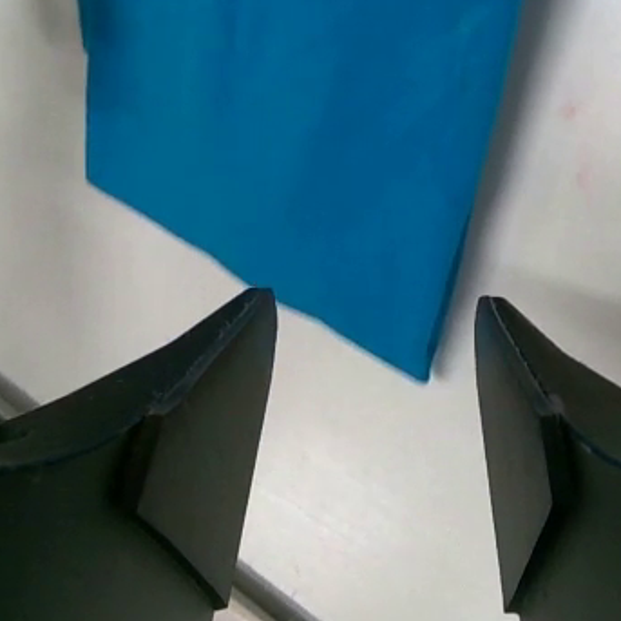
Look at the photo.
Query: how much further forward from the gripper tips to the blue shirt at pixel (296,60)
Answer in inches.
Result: Around 5.6 in.
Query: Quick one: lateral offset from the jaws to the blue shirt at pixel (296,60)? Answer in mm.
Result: 36 mm to the left.
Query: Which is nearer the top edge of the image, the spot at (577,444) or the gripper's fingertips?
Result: The gripper's fingertips.
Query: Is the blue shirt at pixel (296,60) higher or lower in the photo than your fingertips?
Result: Higher.
